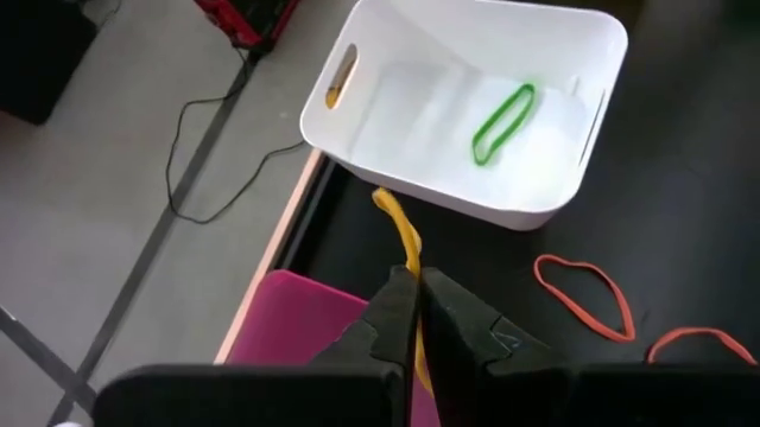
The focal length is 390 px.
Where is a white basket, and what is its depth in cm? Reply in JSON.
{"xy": [468, 107], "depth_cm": 32.9}
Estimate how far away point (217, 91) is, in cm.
159.9
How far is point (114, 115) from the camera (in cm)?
175.7
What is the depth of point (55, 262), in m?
1.622
